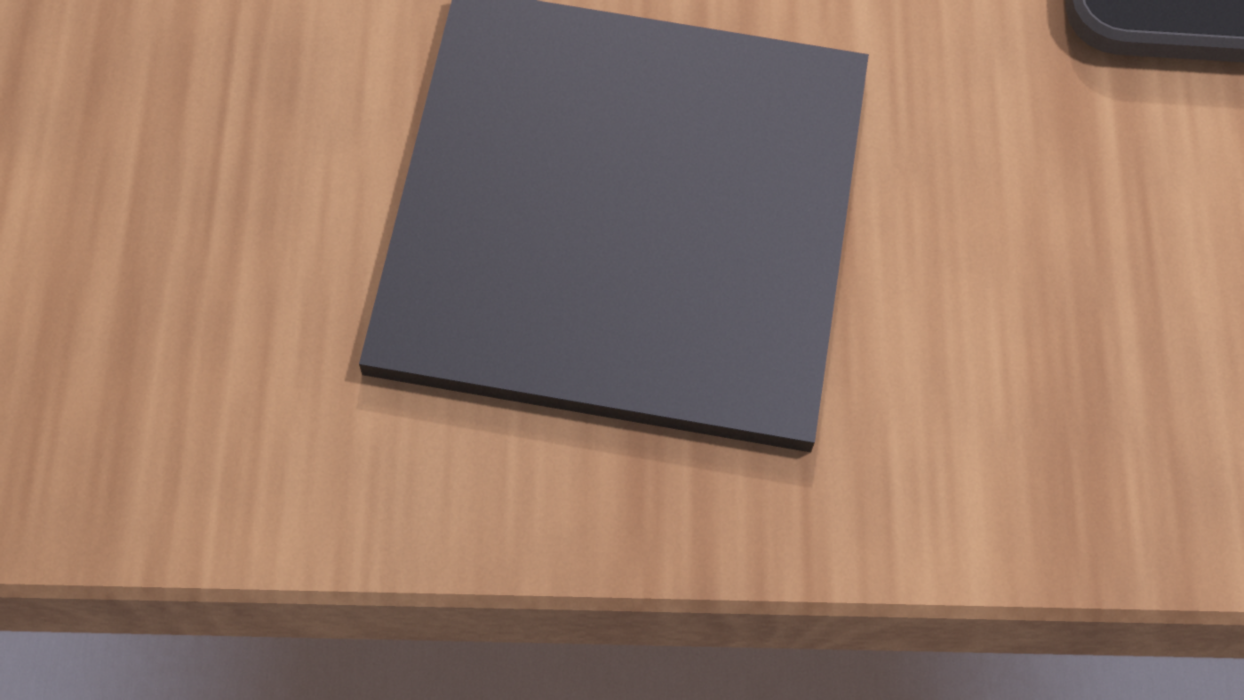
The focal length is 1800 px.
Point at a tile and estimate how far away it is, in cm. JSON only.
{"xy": [623, 220], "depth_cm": 35.8}
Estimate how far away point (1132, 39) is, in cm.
37.6
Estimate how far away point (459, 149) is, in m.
0.364
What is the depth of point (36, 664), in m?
1.192
